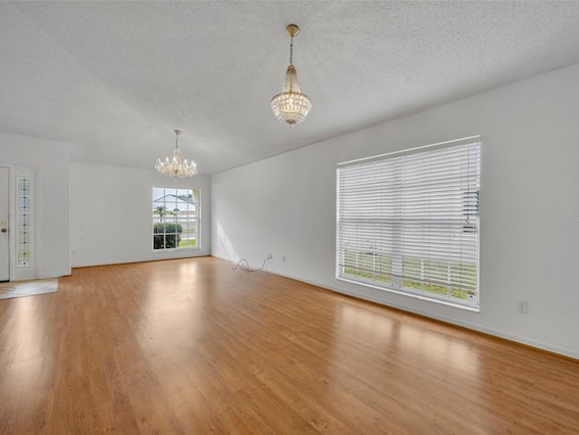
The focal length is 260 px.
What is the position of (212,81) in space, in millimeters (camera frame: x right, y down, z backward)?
(-976, -1717, -3290)

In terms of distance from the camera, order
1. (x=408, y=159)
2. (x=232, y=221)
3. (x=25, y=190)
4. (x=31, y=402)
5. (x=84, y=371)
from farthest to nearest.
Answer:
(x=232, y=221) → (x=25, y=190) → (x=408, y=159) → (x=84, y=371) → (x=31, y=402)

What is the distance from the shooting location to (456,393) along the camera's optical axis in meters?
1.97

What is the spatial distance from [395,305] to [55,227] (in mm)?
6703

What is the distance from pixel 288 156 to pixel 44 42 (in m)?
3.99

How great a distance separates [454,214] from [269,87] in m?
2.81

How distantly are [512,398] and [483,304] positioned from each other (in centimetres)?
128

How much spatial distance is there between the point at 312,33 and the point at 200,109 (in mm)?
2323

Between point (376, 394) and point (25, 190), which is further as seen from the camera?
point (25, 190)

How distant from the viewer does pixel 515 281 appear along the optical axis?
2.82 metres

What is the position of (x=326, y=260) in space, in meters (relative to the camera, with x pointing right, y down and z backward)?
(0.68, 0.80, -4.88)

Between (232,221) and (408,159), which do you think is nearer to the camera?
(408,159)

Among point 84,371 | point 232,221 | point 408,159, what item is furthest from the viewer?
point 232,221

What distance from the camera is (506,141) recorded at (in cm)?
288

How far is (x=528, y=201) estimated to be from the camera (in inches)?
108

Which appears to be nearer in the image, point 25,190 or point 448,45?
point 448,45

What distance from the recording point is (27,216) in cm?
520

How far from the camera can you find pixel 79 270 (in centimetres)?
631

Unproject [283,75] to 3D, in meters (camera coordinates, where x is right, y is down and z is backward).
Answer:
(-0.07, -1.67, -3.07)

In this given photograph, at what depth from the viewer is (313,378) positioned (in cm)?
213

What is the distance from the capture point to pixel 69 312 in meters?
3.45

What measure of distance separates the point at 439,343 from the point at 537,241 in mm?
1424

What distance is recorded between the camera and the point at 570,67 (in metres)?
2.52
